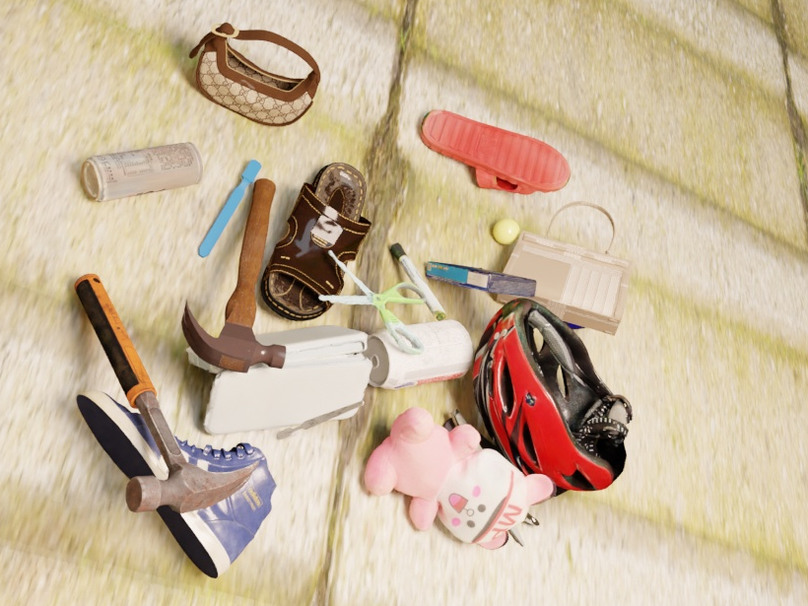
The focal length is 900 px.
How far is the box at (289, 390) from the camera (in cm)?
105.3
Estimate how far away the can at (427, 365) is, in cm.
116.2
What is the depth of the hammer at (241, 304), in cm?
106.0
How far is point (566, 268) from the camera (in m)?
1.297
